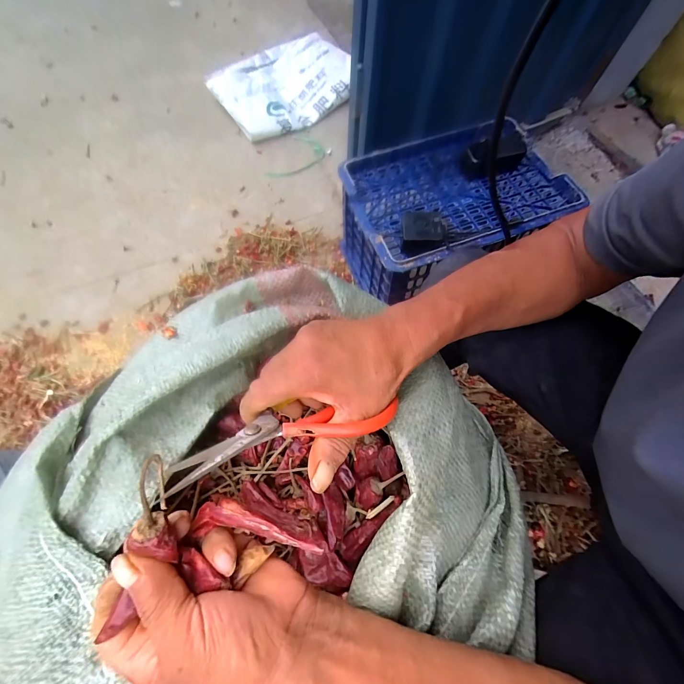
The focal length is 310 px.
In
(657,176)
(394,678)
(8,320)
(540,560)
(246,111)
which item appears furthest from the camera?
(246,111)

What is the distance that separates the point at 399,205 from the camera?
716 millimetres

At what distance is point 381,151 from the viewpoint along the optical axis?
747 mm

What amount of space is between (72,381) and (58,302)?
234 mm

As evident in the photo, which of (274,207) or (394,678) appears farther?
(274,207)

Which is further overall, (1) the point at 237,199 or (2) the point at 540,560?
(1) the point at 237,199

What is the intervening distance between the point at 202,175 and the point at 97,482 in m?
1.11

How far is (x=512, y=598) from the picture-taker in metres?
0.25

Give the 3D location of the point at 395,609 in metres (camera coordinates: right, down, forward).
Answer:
(0.039, 0.193, 0.223)

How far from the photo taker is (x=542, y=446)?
28.87 inches

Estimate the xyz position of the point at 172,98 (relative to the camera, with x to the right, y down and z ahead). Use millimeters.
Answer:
(-626, -898, 1140)

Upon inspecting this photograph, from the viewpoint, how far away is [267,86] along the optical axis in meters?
1.06

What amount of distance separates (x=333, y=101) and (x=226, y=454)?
1347 mm

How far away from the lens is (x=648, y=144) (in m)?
1.19

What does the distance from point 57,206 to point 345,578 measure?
1.31m

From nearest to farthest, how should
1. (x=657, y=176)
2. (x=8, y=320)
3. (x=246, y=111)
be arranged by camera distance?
(x=657, y=176) → (x=8, y=320) → (x=246, y=111)

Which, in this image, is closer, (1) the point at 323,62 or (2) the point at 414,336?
(2) the point at 414,336

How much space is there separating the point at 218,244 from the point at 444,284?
83.7 centimetres

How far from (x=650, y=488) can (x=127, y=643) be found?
0.35 meters

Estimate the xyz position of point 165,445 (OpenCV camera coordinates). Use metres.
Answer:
(-0.145, 0.085, 0.254)

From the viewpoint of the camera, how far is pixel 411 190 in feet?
2.42

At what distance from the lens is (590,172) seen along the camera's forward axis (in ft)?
3.70

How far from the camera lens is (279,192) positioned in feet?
3.48
